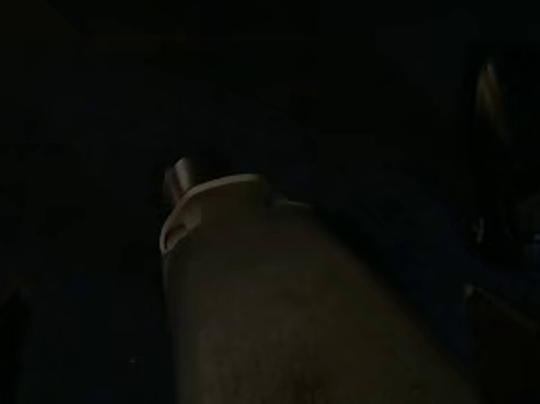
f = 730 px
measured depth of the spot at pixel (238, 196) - 0.278 m.
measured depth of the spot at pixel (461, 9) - 0.586 m.
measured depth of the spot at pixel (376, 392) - 0.116 m.
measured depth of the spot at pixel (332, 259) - 0.168 m.
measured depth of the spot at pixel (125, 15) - 0.556 m.
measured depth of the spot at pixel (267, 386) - 0.122 m.
